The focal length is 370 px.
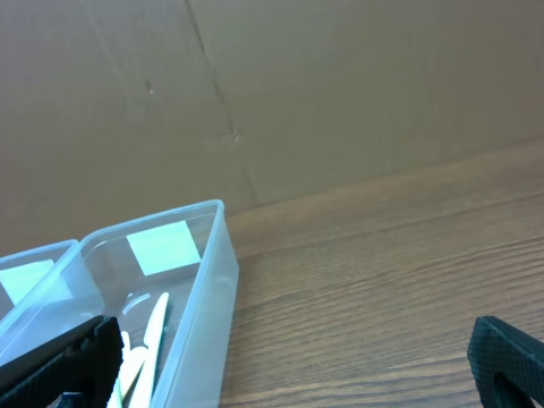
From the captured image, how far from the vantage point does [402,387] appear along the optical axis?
0.273 m

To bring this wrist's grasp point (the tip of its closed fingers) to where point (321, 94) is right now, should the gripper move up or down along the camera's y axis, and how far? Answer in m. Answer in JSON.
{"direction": "up", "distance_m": 0.202}

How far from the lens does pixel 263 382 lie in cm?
31.7

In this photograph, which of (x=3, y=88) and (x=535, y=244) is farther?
(x=3, y=88)

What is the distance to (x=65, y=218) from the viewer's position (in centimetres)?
67.9

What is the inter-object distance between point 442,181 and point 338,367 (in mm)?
344

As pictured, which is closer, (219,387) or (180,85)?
(219,387)

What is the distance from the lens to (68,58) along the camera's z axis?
559mm

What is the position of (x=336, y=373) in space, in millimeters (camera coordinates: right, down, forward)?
(53, 140, 302)

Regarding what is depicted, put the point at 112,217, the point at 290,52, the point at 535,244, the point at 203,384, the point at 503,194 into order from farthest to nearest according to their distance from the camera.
the point at 112,217 → the point at 290,52 → the point at 503,194 → the point at 535,244 → the point at 203,384

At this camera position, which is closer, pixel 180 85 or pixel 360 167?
pixel 180 85

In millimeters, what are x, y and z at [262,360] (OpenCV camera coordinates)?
(-8, 145, 339)

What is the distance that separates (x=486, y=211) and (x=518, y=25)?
0.939 feet

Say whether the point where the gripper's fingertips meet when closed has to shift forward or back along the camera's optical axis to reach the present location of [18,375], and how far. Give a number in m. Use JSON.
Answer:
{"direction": "back", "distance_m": 0.029}

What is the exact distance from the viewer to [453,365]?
27.4 centimetres

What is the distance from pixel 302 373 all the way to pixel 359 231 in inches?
8.65

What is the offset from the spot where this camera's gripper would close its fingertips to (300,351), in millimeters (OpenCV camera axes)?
(22, 100, 240)

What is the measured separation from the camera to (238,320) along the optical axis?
1.314 ft

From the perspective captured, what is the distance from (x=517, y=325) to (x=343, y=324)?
0.474ft

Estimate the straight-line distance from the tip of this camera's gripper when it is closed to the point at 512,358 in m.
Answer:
0.050

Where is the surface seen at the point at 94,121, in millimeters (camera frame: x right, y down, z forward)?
(-282, -132, 599)

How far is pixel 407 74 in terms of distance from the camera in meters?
0.540

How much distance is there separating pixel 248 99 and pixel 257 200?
0.172 meters

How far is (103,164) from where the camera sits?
2.070 feet

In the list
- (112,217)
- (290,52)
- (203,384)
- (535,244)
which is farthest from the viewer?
(112,217)

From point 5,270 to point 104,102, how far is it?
275 mm

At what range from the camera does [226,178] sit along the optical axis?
63.0cm
